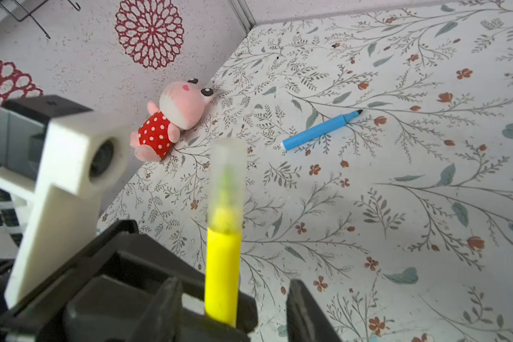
Input: If I want to set a napkin beside the yellow pen at (227, 282) on the side facing the blue pen at (334, 123), which side of the yellow pen at (227, 282) is that in the image, right or left?
Output: right
Input: Using screen coordinates where y increases downward, is the dy needed to move a cursor from the blue pen at (334, 123) to the yellow pen at (227, 282) positive or negative?
Output: positive
Input: Suppose the pen cap at (235, 164) and the blue pen at (334, 123) switched positions. On which side of the blue pen at (334, 123) would the pen cap at (235, 164) then be, left or right?
Output: right
Input: If you rotated this photo by 180 degrees, would the blue pen at (334, 123) be the lower of the two, compared with the yellow pen at (227, 282)?
Output: yes
